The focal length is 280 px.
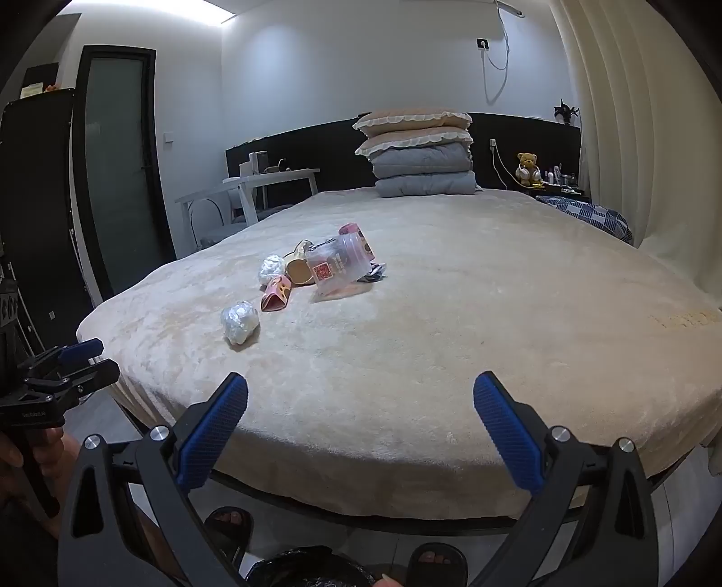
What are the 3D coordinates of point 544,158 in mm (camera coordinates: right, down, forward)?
(1416, -1066, 1537)

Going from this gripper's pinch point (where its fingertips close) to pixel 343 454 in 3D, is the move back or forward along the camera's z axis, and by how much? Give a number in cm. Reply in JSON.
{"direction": "forward", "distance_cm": 8.3}

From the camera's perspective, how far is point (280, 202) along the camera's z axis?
2215mm

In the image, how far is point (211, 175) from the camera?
2.035 metres

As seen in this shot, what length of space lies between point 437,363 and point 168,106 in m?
2.439

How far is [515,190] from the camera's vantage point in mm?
1676

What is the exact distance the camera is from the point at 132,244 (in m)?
1.377

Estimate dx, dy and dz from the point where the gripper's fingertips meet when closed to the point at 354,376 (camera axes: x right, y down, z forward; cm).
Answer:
(-0.4, 3.7, 13.0)

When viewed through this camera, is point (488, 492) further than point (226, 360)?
No

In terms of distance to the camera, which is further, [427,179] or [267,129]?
[267,129]

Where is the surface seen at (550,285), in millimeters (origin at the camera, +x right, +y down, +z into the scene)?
(306, -23, 363)

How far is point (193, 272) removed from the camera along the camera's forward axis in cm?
58.1

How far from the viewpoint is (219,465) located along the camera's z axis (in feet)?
0.959

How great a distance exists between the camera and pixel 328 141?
195.2 cm

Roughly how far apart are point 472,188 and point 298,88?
168.2 centimetres

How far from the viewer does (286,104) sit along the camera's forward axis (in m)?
1.898

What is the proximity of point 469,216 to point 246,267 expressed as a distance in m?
0.697

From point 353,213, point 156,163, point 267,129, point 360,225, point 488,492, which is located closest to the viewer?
point 488,492

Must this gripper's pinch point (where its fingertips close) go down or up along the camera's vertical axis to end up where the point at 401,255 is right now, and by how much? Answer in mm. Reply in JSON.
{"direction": "up", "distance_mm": 118}

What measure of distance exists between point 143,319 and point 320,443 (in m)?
0.426

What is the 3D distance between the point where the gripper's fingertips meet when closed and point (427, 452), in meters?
0.121

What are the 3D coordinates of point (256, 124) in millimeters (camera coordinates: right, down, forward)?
(-909, -1581, 2025)

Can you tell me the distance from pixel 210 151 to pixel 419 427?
263.4cm

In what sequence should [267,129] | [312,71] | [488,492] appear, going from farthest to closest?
1. [267,129]
2. [312,71]
3. [488,492]

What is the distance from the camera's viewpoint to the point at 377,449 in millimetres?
205

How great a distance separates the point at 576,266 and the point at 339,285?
46.2 centimetres

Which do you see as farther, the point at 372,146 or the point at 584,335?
the point at 372,146
